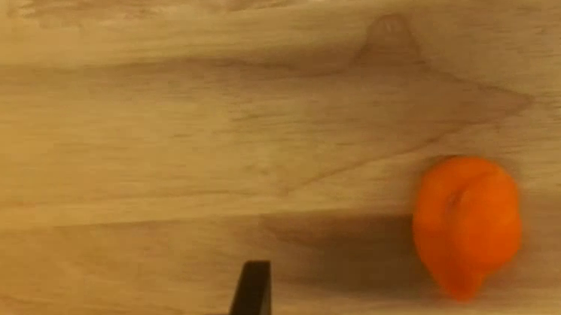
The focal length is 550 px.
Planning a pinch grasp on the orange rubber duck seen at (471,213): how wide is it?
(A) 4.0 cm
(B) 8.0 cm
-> (A)
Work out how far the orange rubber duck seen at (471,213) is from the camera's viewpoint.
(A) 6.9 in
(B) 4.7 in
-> (A)
